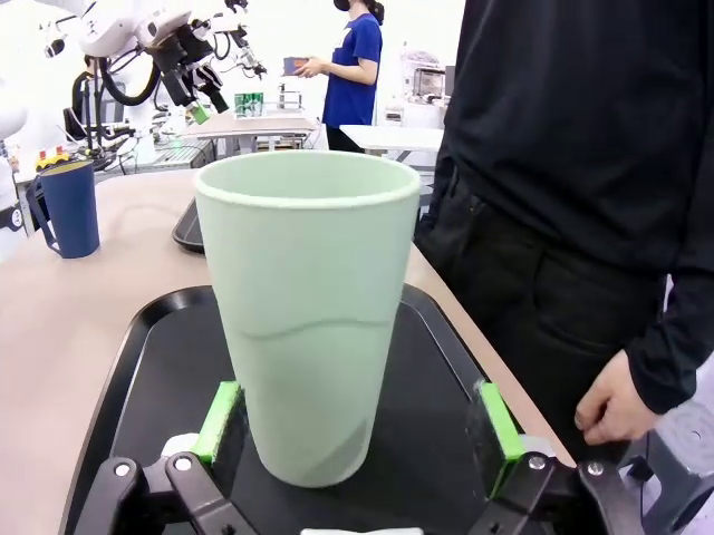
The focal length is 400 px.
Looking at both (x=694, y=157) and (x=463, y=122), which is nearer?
(x=694, y=157)

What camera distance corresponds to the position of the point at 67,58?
9.051 feet

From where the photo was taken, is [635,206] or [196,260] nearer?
[635,206]

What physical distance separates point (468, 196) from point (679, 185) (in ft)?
0.793

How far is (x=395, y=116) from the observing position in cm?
424.2

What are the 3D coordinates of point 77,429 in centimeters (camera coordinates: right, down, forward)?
(-19.5, 10.6, 21.7)

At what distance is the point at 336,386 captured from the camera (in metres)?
0.161

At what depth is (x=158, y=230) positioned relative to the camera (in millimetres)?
527

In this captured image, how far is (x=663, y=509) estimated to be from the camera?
2.125 feet

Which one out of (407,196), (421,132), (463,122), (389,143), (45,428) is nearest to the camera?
(407,196)

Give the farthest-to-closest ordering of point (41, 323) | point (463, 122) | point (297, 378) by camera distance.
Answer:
1. point (463, 122)
2. point (41, 323)
3. point (297, 378)

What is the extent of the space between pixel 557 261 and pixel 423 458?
0.247 meters

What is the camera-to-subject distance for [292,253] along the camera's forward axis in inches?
4.92

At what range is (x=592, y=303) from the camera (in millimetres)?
348

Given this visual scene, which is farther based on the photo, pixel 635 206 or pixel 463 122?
pixel 463 122

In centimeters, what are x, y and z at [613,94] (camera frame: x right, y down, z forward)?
(21.2, -15.2, 26.3)

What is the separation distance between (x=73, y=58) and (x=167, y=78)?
389.2cm

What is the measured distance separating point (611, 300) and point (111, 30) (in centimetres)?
79.5

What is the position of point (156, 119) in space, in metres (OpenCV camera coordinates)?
(-1.164, -0.909, 2.004)

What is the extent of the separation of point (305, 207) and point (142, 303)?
1.045ft

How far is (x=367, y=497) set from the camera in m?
0.194

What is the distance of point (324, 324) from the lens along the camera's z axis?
143 mm

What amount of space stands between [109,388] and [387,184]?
0.228m
